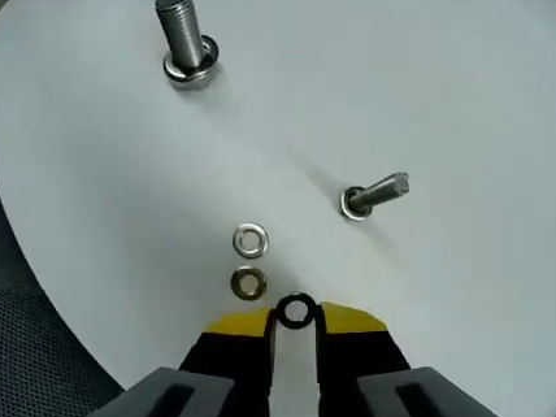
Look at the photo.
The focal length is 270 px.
What's the z-distance of the spot at pixel 78,8 from the camera in cm? No need to be exact. 17 centimeters
Range to the spot at pixel 240,73 in cm? No need to be exact. 16 centimeters
How far away from the viewer does the spot at pixel 418,329 sit in cm? No need to be exact. 15 centimeters
What's the z-distance of the spot at pixel 47,182 from the camera in cm? No need to be exact. 15 centimeters
